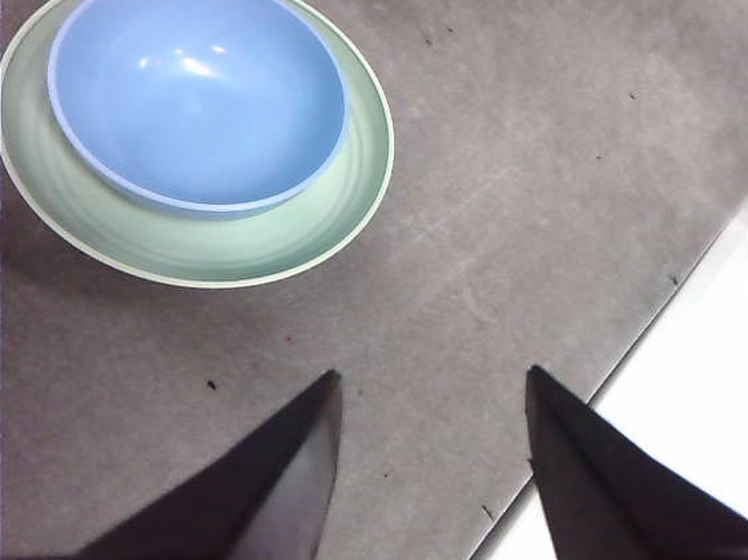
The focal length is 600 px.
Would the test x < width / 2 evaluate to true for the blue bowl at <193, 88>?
yes
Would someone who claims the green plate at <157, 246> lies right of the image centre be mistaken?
yes
